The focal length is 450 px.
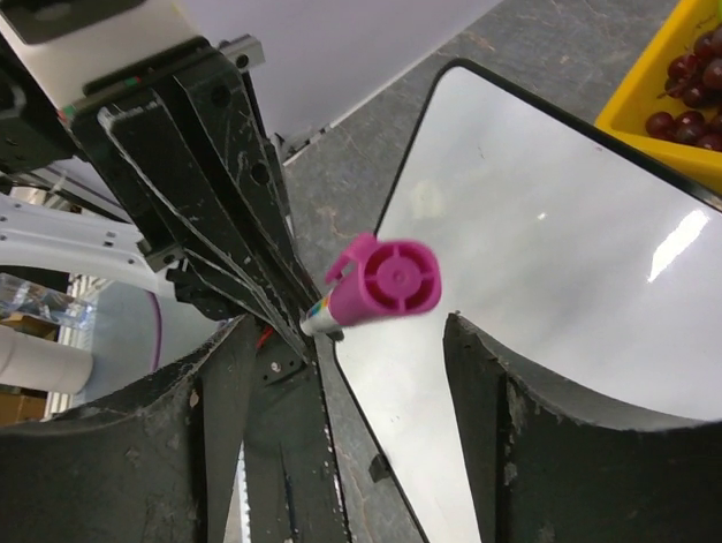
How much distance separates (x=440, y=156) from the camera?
31.2 centimetres

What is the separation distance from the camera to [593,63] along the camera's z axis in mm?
451

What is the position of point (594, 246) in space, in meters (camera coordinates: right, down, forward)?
(0.112, -0.012, 0.215)

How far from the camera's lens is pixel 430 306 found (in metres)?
0.064

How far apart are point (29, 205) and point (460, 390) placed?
43.6 cm

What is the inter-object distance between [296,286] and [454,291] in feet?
0.459

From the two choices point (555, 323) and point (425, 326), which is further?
point (425, 326)

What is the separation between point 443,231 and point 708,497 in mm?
274

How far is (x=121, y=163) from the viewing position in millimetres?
167

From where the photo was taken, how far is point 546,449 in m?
0.073

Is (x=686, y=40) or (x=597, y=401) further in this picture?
(x=686, y=40)

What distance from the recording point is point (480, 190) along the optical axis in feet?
0.922

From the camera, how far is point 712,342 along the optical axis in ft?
0.569

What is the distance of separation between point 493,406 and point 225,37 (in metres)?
0.640

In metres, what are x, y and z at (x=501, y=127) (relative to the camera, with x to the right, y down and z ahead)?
(0.083, -0.085, 0.266)

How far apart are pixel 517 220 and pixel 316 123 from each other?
54.4 centimetres

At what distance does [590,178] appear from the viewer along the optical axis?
0.720 ft

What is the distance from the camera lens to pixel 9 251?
38.0cm

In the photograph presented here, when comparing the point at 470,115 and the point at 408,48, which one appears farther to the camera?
the point at 408,48

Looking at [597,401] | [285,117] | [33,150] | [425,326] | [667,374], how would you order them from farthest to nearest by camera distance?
[285,117] → [425,326] → [33,150] → [667,374] → [597,401]

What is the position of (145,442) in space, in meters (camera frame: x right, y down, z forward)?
(-0.036, 0.028, 0.074)

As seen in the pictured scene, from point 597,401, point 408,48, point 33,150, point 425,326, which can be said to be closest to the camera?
point 597,401
